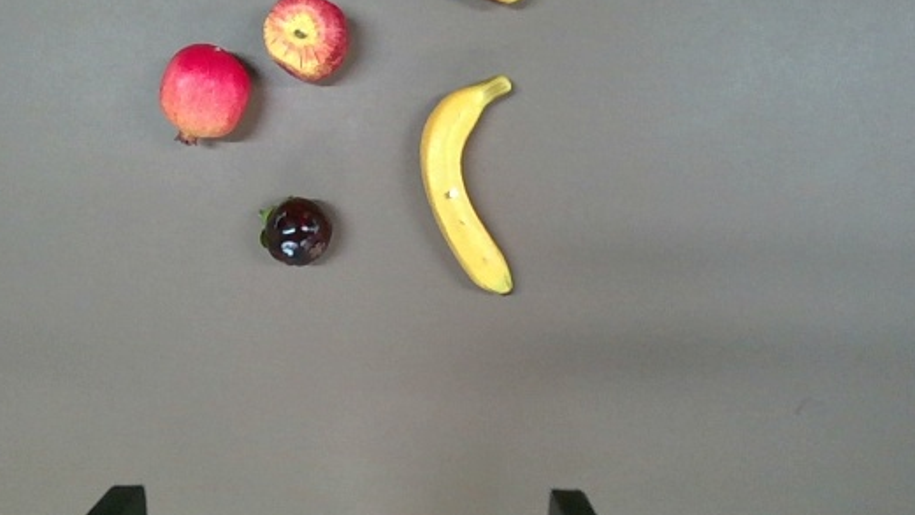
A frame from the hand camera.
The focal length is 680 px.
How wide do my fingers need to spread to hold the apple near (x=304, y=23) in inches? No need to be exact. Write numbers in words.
three inches
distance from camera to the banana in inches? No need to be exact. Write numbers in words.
twenty-three inches
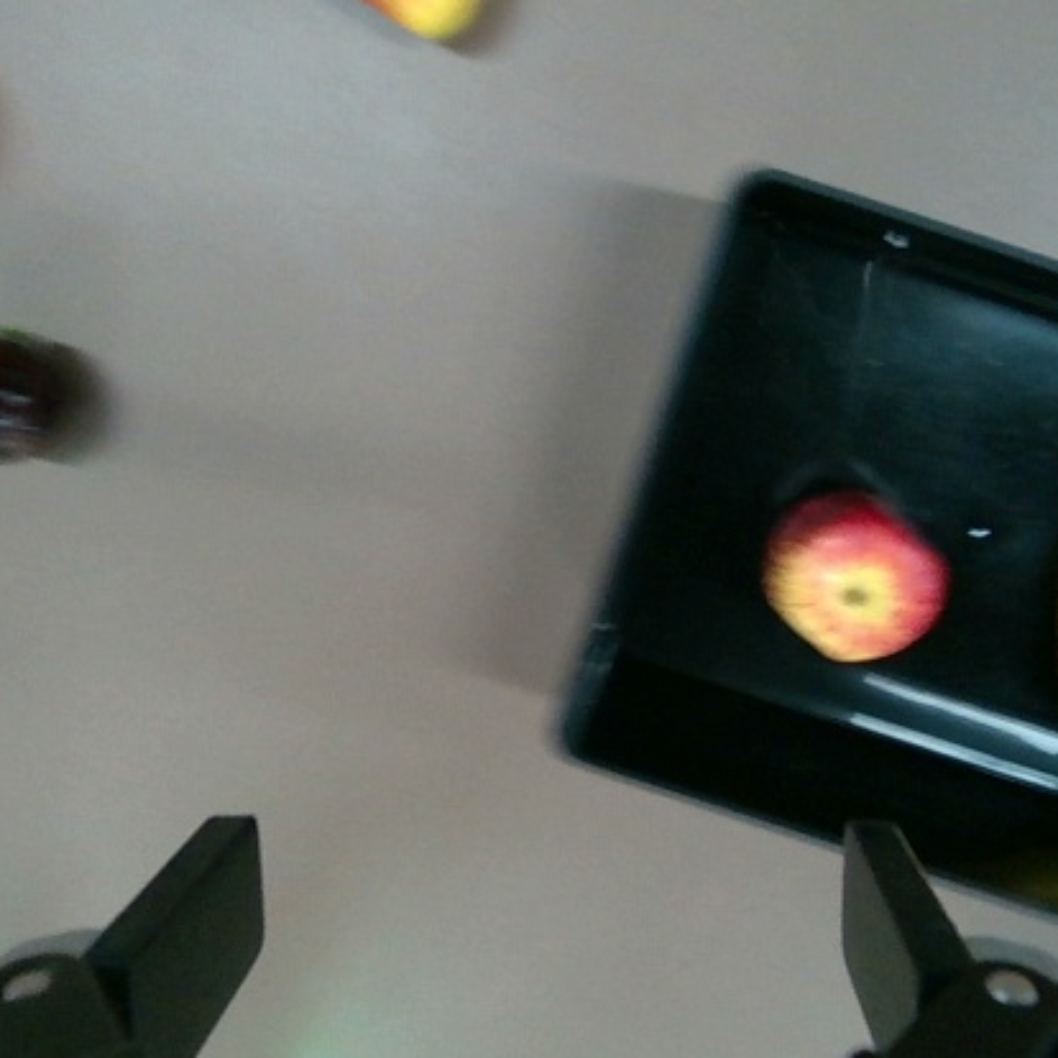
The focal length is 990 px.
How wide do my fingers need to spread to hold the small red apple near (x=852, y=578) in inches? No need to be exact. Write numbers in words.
three inches
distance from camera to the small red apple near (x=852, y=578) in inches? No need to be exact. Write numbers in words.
sixteen inches
